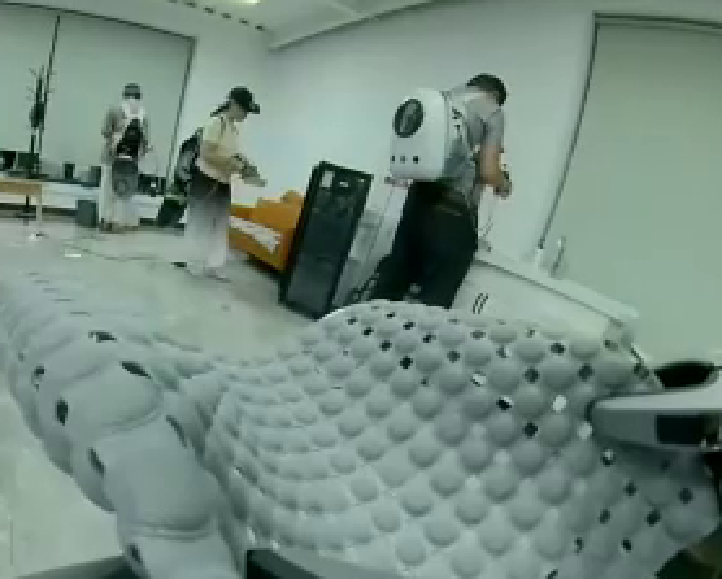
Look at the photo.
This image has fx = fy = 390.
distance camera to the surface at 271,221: 386.2 centimetres.
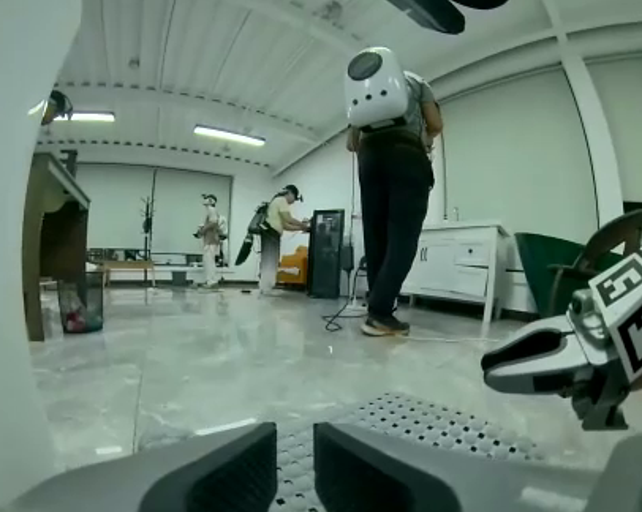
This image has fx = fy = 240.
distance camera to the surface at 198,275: 410.6 centimetres.
